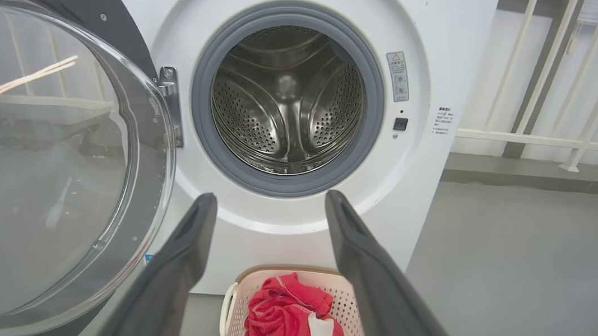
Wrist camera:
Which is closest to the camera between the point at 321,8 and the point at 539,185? The point at 321,8.
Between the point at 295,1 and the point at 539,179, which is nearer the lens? The point at 295,1.
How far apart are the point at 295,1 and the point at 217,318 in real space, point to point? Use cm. Around 63.1cm.
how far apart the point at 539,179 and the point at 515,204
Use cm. Around 27.8cm.
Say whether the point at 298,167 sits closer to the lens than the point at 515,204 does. Yep.
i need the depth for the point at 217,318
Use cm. Around 57.9cm.
